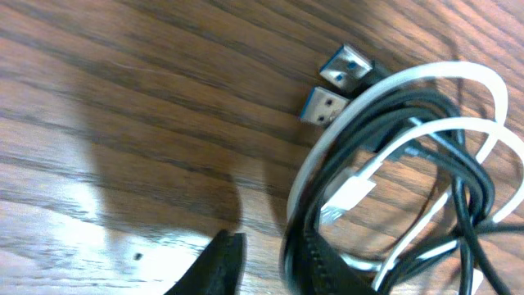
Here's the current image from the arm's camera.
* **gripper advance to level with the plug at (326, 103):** 2 cm
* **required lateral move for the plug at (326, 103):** right
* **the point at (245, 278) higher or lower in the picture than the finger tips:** lower
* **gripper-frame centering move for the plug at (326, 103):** 2 cm to the right, then 4 cm up
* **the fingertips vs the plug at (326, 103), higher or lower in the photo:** lower
